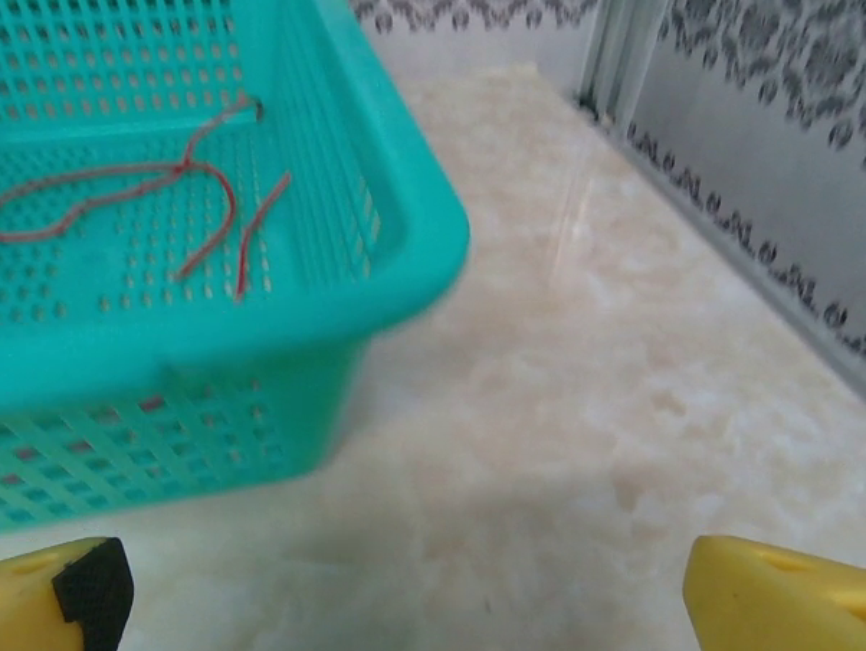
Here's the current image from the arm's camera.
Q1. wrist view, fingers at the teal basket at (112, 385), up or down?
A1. Camera frame says up.

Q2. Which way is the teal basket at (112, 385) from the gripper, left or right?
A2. Left, I think.

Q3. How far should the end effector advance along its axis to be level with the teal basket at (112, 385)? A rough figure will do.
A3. About 1 cm along the axis.

